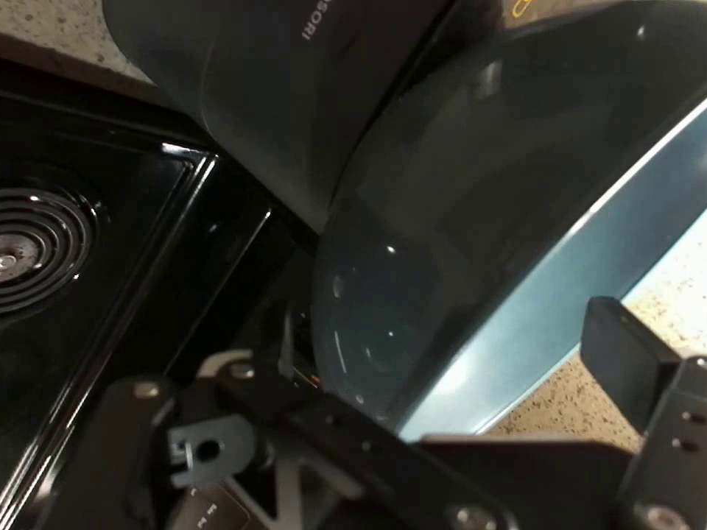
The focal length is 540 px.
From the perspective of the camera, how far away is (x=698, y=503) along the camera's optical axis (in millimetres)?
72

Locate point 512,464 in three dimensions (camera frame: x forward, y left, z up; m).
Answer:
(0.091, -0.027, -0.033)

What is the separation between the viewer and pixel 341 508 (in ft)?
0.272

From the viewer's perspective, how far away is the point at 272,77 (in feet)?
1.068

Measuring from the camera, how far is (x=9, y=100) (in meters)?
0.397

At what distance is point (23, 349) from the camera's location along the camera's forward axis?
21.35 inches

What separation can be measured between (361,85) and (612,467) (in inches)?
9.63

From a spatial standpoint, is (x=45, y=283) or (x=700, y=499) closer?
(x=700, y=499)

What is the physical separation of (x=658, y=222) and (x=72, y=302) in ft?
1.718

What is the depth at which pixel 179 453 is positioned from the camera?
4.34 inches

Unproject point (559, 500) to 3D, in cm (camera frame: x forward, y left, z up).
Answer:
(8.3, -3.1, -3.6)

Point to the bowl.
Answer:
(455, 192)

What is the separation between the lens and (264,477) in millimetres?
111

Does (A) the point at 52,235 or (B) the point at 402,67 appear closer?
(B) the point at 402,67

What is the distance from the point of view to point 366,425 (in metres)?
0.091

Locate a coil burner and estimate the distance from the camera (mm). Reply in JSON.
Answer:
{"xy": [3, 255], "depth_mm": 450}

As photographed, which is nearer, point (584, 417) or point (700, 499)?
point (700, 499)

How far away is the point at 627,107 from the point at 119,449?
0.522 feet

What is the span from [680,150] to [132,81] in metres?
0.440
